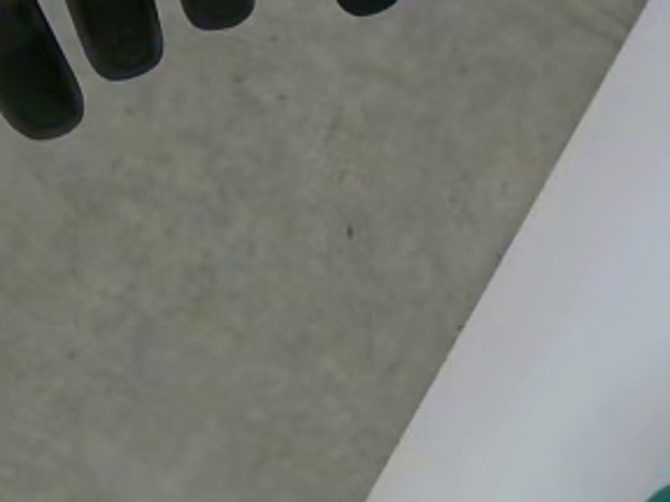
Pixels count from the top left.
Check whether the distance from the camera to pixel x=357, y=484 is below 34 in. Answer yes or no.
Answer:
yes
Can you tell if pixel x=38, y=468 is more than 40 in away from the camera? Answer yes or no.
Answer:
no
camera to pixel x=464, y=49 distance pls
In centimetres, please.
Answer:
Somewhere near 60.9 cm.
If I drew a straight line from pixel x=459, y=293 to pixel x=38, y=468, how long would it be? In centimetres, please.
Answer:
About 30.2 cm.
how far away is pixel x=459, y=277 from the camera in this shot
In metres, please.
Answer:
I'd say 0.618 m.
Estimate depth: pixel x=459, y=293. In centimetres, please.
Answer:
I'd say 61.8 cm.
